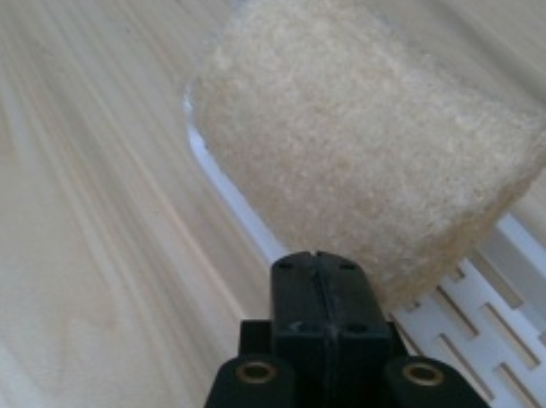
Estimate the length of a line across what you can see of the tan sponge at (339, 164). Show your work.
Physical size: about 5.4 cm
Edge pixels: (286, 247), (415, 47)
Size in the image = sqrt((415 - 286)^2 + (247 - 47)^2) = 238 px
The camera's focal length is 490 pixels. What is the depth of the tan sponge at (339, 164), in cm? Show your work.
Depth = focal length * physical size / size in the image = 490 * 5.4 / 238 = 11.1 cm
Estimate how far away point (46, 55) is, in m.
0.194
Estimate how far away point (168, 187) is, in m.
0.168
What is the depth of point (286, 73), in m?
0.113
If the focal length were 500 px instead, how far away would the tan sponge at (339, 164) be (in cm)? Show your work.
Depth = focal length * physical size / size in the image = 500 * 5.4 / 238 = 11.3 cm
